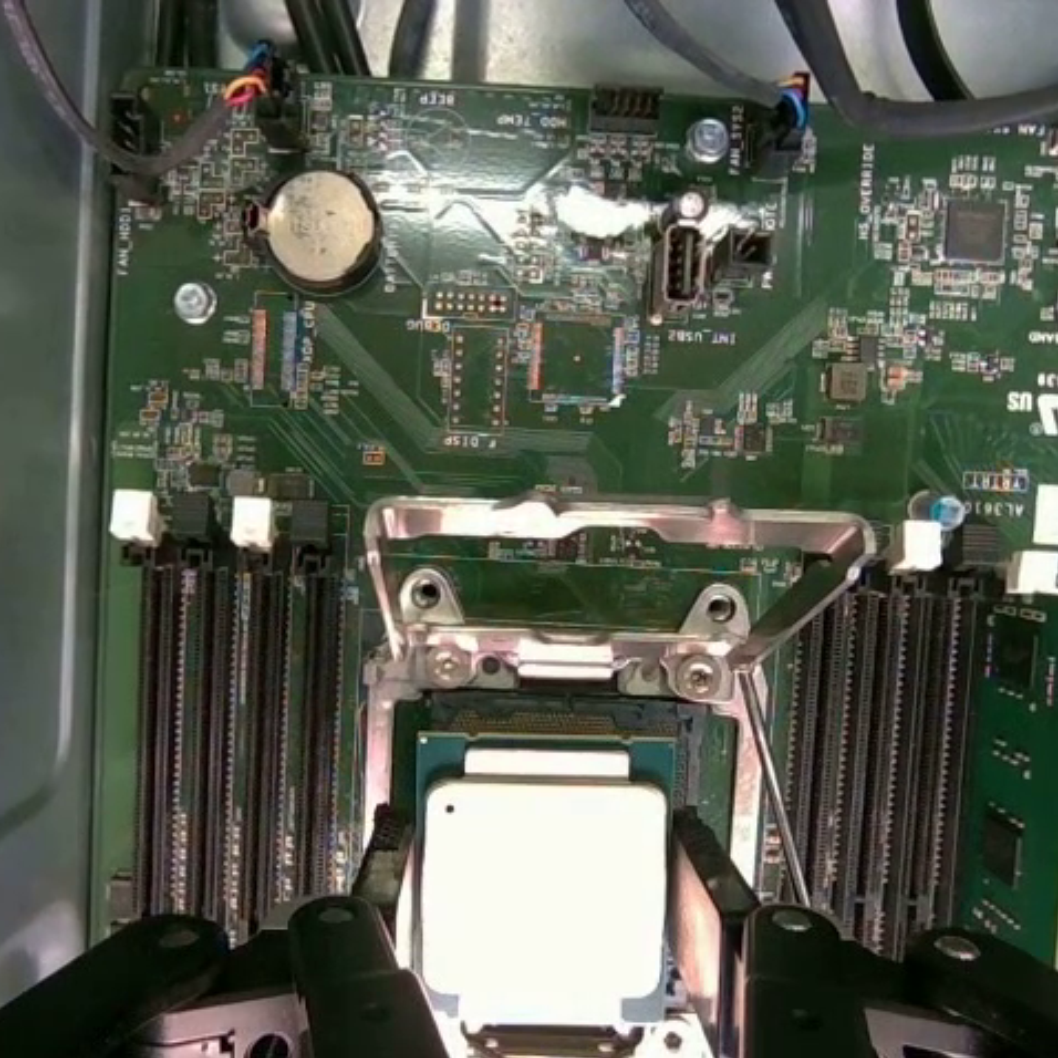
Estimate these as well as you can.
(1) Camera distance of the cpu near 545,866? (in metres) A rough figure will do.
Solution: 0.15 metres
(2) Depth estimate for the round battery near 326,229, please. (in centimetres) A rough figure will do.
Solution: 16 centimetres
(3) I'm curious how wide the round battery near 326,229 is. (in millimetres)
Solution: 22 millimetres
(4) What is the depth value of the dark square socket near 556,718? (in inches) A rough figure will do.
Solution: 6 inches
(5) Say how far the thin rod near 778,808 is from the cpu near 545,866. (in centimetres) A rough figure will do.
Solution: 5 centimetres
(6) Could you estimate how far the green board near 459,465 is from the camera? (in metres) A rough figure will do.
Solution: 0.17 metres
